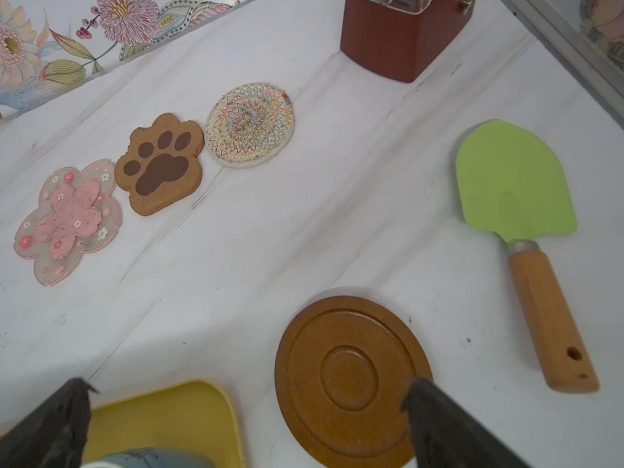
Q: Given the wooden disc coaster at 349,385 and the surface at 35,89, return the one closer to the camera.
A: Closer: the wooden disc coaster at 349,385
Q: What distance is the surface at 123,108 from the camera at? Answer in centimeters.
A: It's roughly 39 cm from the lens.
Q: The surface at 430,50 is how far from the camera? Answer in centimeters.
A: 33 cm or so.
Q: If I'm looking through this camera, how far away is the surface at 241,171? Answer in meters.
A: 0.33 m from the camera.
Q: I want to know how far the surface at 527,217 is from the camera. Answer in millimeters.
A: Looks like 280 mm.
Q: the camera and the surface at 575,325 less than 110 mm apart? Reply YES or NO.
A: NO
